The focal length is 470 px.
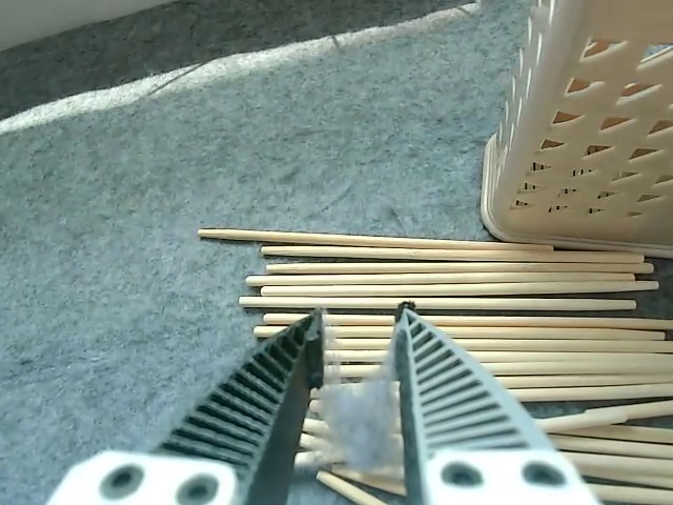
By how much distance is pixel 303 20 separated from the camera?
36.0 cm

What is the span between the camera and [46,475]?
0.223m

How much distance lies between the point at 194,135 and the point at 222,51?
83mm

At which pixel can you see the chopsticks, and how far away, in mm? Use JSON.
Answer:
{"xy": [451, 279], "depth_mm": 238}

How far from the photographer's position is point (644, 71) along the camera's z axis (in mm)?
145

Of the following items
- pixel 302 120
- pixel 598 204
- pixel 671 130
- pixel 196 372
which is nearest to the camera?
pixel 671 130

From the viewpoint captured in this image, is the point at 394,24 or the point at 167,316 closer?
the point at 167,316

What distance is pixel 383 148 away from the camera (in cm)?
29.0

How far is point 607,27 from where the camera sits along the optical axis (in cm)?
13.5

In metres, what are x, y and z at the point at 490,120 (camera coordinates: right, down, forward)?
(0.094, -0.080, 0.289)

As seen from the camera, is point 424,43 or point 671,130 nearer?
point 671,130

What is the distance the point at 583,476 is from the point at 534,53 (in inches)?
6.47

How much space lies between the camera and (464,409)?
9.1cm

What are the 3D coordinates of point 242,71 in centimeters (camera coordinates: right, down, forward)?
(-6.8, -13.1, 34.3)

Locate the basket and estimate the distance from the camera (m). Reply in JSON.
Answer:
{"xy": [590, 137], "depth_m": 0.174}

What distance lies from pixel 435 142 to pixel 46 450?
0.864ft

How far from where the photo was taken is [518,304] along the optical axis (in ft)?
0.747

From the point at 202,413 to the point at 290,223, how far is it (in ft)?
0.615

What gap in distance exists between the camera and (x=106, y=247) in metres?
0.282
